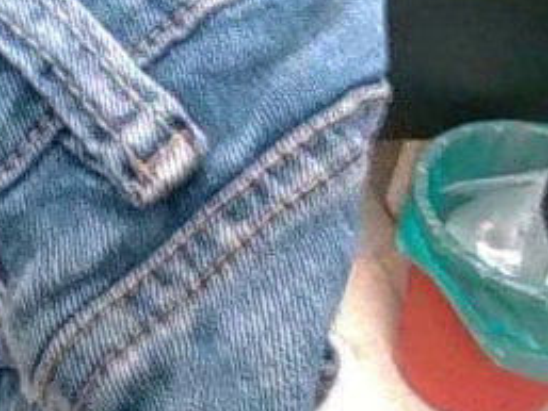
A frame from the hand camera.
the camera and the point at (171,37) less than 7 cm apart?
No.
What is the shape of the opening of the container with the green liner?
The opening of the container is round.
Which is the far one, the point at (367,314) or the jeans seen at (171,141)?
point at (367,314)
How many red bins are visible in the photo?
There is one red bin visible.
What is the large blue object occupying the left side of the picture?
A denim garment
